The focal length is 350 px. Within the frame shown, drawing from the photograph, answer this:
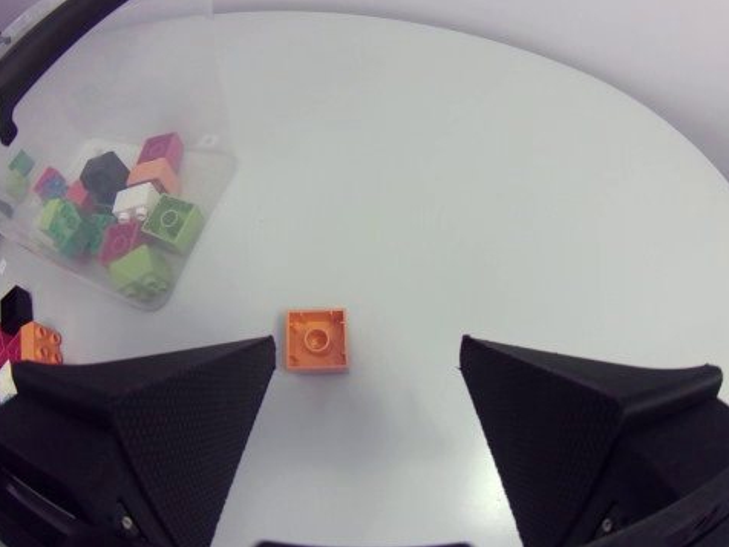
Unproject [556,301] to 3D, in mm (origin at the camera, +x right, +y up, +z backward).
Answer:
(127, -20, -206)

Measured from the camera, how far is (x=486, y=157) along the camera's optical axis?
254 mm

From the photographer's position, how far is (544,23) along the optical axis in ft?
0.994

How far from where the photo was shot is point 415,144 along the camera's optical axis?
25.9 centimetres

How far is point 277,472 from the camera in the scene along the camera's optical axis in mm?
167

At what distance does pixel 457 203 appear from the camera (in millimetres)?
236

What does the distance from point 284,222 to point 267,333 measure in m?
0.076

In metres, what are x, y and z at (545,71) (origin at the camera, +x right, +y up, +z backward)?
(0.211, 0.233, -0.315)

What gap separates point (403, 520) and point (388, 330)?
113mm

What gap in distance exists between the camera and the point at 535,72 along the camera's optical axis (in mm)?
311

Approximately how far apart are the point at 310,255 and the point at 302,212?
0.034 m

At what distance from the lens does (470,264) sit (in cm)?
21.7

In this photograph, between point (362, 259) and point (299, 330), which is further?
point (362, 259)

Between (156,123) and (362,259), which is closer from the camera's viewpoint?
(156,123)

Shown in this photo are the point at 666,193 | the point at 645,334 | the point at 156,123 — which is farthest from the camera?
the point at 666,193

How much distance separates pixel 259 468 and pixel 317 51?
381mm

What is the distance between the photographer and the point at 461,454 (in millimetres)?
171

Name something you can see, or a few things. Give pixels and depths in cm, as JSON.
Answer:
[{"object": "orange brick", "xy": [316, 340], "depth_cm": 18.7}]
